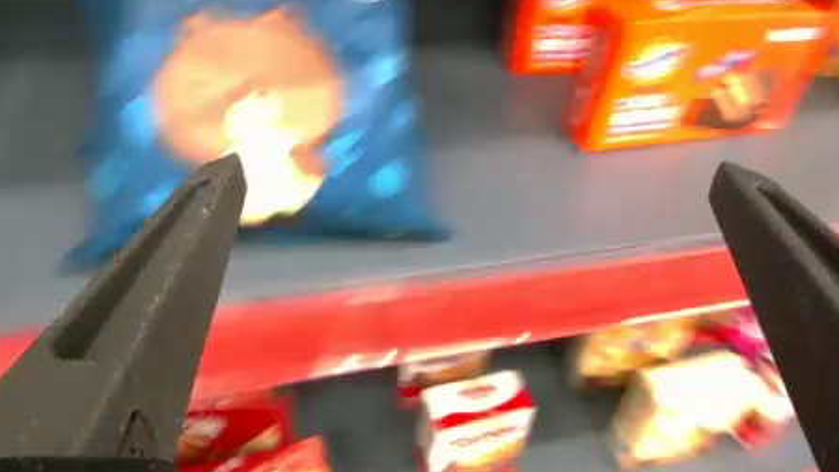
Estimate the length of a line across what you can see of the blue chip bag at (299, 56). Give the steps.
Actual span ≈ 14.2 cm
Edge pixels: (101, 60), (407, 54)
Span in the image = sqrt((407 - 101)^2 + (60 - 54)^2) = 306 px
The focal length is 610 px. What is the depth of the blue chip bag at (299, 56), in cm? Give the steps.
Depth = focal length * actual span / span in the image = 610 * 14.2 / 306 = 28.3 cm
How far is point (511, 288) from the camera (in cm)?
35.0
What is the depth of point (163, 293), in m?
0.084
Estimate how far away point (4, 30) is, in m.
0.469
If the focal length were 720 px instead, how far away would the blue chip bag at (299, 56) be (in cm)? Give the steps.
Depth = focal length * actual span / span in the image = 720 * 14.2 / 306 = 33.4 cm
